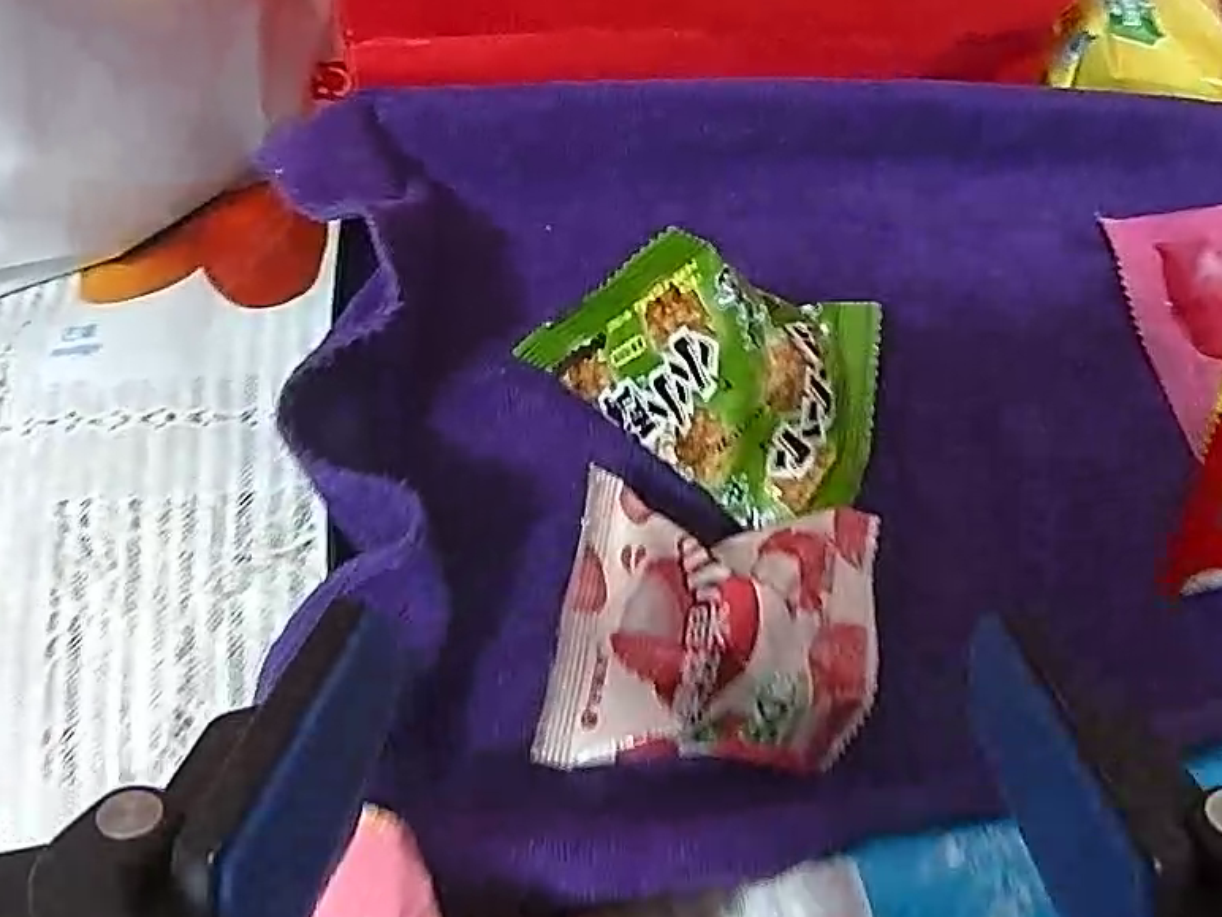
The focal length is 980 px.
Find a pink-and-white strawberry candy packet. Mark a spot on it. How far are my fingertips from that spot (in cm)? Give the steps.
Where the fingertips would meet: at (681, 620), depth ≈ 13.1 cm
Pink-and-white strawberry candy packet: at (706, 645), depth ≈ 19.7 cm
Ahead = object depth - fingertip depth = 19.7 - 13.1 = 6.6 cm
Right of the fingertips ≈ 0.5 cm
Down from the fingertips ≈ 2.3 cm
Distance = √(ahead² + right² + down²) = √(6.6² + 0.5² + 2.3²) = 7.0 cm
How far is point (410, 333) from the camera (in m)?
0.223
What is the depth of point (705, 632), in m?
0.198
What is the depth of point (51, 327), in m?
0.246
